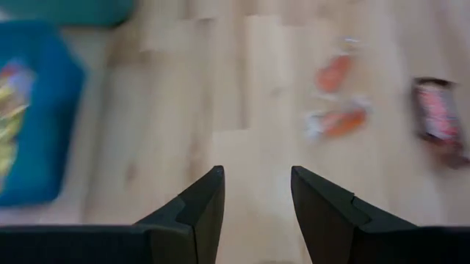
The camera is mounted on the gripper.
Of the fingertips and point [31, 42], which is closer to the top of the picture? point [31, 42]
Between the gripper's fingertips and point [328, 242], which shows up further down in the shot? point [328, 242]
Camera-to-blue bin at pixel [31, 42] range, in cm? 25.8
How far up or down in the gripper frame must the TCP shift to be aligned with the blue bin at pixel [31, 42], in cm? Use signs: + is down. -6.2
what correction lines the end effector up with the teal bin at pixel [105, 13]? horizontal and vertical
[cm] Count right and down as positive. (-17.0, -9.5)
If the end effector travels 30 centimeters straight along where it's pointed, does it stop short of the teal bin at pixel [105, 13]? nope
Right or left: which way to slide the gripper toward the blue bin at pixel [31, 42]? left
